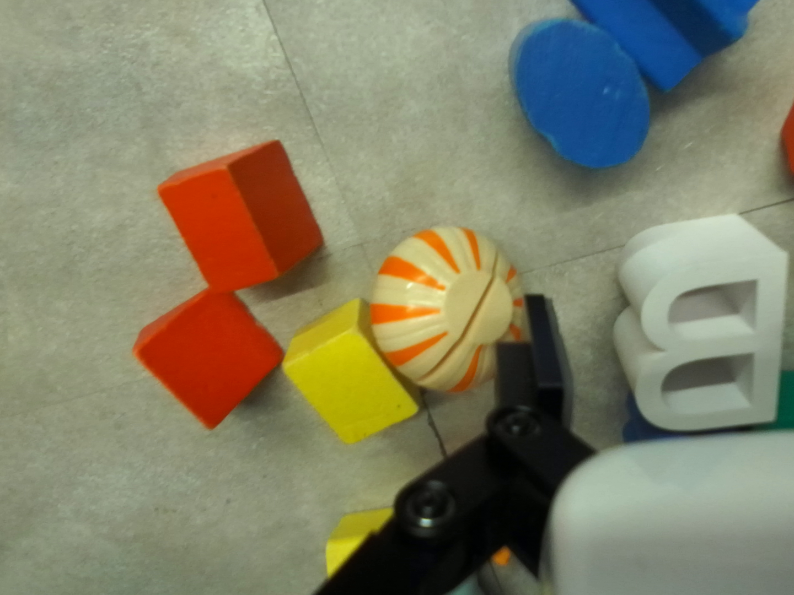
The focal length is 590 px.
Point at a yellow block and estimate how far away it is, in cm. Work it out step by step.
Location: (338, 371)
Edge pixels: (316, 322), (380, 429)
Apparent size = √((380 - 316)² + (429 - 322)²) = 125 px
Actual size ≈ 4.7 cm
Depth = focal length × actual size / apparent size = 590 × 4.7 / 125 = 22.2 cm
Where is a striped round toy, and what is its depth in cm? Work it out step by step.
Location: (448, 298)
Edge pixels: (400, 372), (493, 243)
Apparent size = √((493 - 400)² + (372 - 243)²) = 159 px
Actual size ≈ 5.2 cm
Depth = focal length × actual size / apparent size = 590 × 5.2 / 159 = 19.3 cm
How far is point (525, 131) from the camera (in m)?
0.20
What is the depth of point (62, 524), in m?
0.29
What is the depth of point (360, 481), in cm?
27.2
